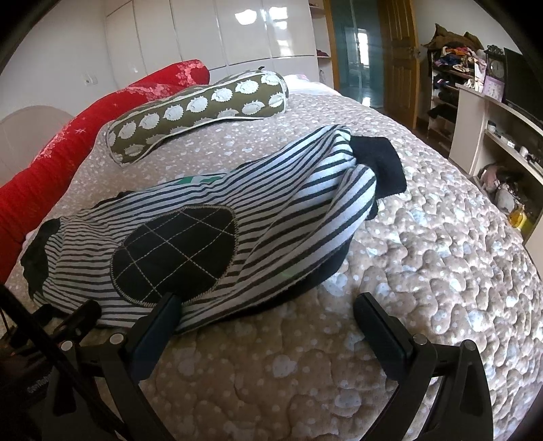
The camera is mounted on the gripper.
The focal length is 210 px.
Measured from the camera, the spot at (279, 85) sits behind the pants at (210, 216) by 19 cm.
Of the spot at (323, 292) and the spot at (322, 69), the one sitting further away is the spot at (322, 69).
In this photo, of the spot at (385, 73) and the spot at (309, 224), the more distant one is the spot at (385, 73).
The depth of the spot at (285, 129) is 29 cm.
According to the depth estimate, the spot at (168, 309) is 9 cm from the camera.
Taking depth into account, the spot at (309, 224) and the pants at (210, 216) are 8 cm apart.
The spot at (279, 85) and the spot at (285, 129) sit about 13 cm from each other.
